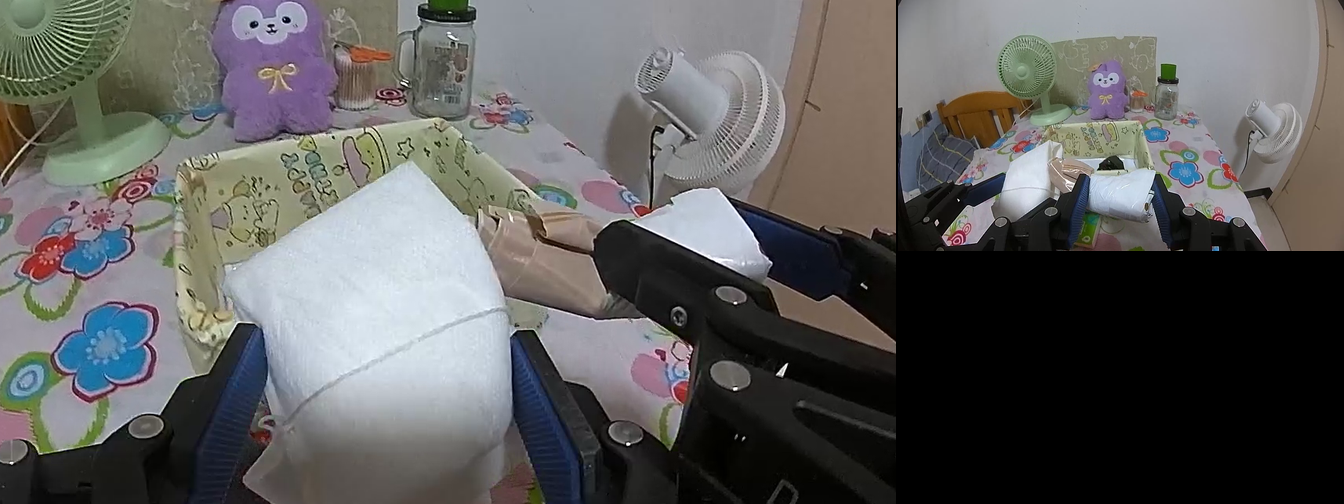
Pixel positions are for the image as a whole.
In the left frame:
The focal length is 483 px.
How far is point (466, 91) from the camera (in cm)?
59.3
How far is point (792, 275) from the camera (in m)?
0.10
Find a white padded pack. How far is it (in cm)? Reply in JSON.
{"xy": [377, 351], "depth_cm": 10.3}
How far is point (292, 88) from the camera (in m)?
0.54
